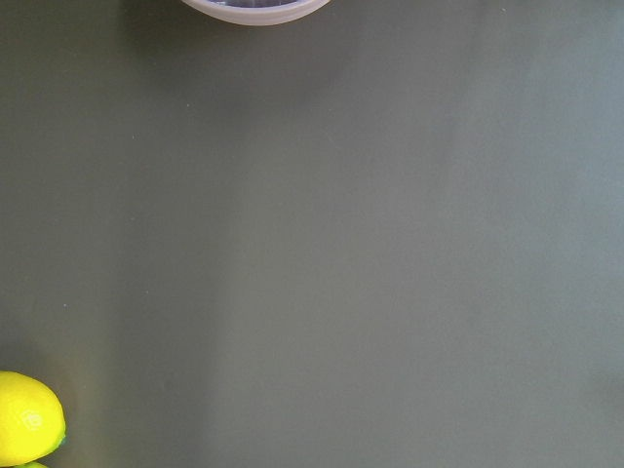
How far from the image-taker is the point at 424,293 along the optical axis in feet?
1.330

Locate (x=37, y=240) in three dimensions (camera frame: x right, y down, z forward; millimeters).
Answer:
(-237, 7, 386)

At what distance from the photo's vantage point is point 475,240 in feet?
1.328

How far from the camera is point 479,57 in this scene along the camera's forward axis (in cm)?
39.6

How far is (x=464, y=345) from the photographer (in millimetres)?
410

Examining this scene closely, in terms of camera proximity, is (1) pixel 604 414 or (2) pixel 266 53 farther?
(1) pixel 604 414

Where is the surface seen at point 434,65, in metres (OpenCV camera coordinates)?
(0.106, -0.146, 0.395)

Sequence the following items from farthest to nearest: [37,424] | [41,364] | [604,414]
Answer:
[604,414] → [41,364] → [37,424]

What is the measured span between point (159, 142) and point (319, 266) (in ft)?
0.573

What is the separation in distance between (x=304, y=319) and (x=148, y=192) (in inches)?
6.90

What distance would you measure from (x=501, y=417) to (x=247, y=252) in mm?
279

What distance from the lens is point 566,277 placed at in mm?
411

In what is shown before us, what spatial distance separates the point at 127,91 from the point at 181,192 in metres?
0.097

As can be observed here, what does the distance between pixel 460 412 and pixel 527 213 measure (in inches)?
7.56

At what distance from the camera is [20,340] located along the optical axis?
39.1 centimetres

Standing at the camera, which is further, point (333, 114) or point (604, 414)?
point (604, 414)

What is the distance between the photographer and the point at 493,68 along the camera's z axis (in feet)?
1.303

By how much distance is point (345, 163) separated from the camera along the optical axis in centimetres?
39.5

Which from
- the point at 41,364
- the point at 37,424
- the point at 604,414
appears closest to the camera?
the point at 37,424

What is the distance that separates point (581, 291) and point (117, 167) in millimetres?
428

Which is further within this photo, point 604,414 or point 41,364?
point 604,414

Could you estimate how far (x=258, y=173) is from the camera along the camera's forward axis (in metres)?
0.392

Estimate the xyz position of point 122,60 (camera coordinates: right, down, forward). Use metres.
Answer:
(-0.162, -0.145, 0.382)
